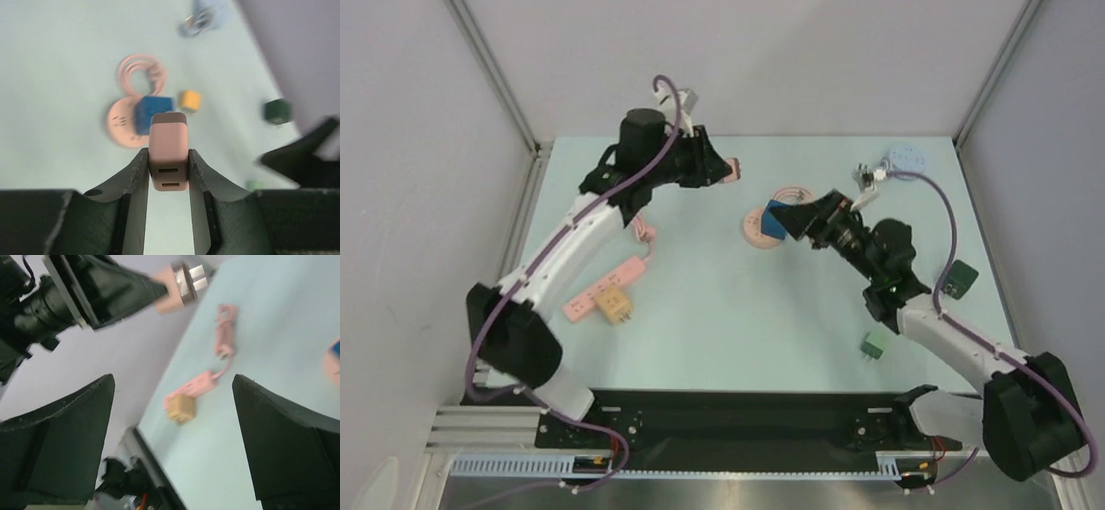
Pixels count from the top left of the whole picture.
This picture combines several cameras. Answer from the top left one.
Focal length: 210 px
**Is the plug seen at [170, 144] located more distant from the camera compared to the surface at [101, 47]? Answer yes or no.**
No.

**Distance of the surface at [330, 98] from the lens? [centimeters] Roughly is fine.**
62 centimeters.

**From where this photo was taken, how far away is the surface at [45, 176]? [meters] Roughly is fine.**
0.34 meters.

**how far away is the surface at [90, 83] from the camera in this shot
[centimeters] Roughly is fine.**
41 centimeters.

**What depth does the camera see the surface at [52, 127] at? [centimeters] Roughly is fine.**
36 centimeters.

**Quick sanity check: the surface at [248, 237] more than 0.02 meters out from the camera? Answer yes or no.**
Yes.

